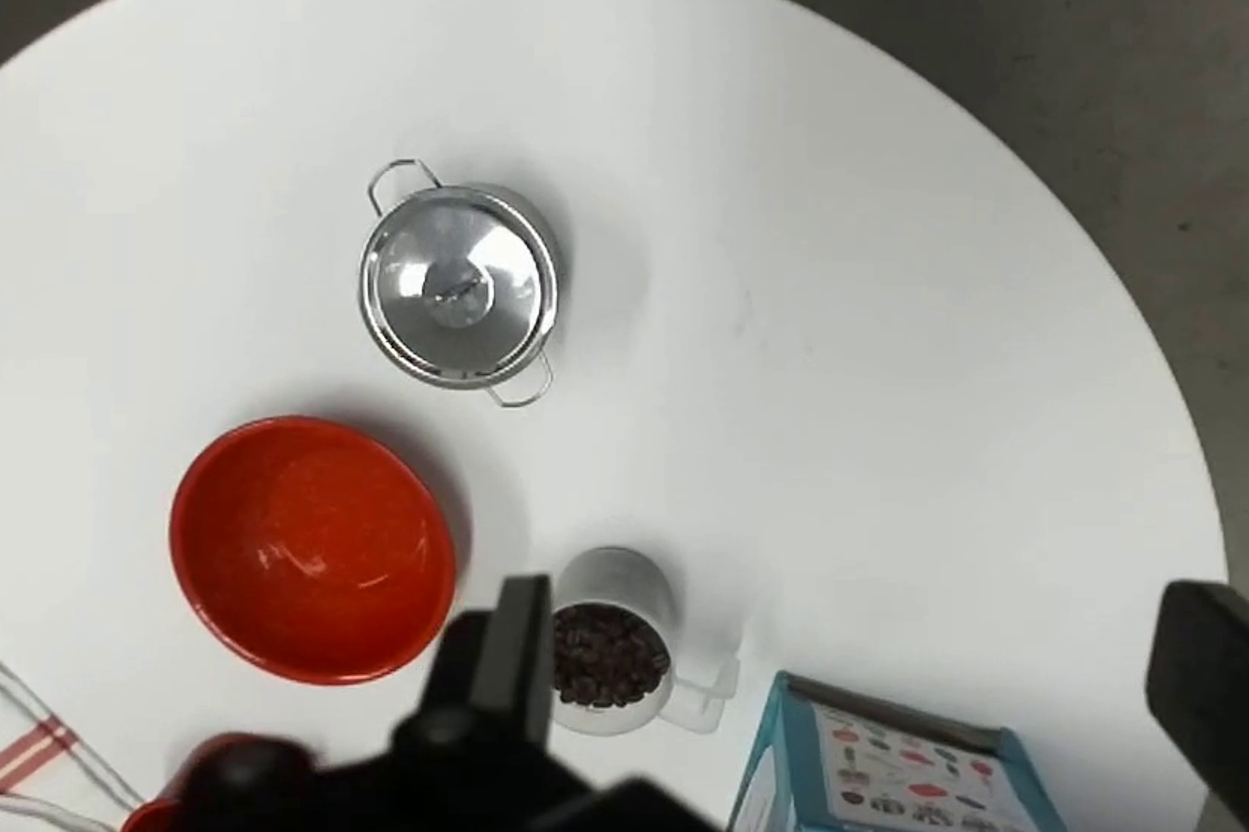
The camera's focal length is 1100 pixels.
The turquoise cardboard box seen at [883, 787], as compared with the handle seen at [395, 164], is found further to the right in the image.
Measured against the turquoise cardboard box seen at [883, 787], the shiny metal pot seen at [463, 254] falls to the left in the image.
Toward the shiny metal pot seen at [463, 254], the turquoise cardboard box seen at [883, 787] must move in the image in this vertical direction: up.
